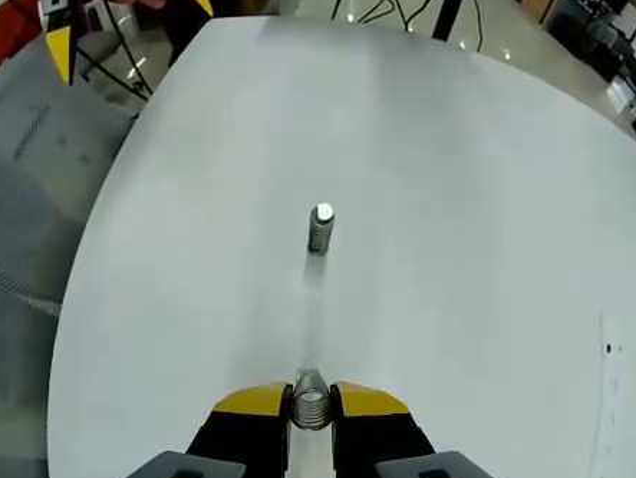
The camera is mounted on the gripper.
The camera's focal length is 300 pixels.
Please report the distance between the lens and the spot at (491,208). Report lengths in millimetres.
271 mm
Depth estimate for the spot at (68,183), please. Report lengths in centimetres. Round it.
23 cm
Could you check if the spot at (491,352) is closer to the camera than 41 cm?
Yes
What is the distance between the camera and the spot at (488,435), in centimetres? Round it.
18 cm
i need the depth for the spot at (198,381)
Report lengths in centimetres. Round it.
19 cm
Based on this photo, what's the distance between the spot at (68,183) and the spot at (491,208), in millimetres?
433 mm
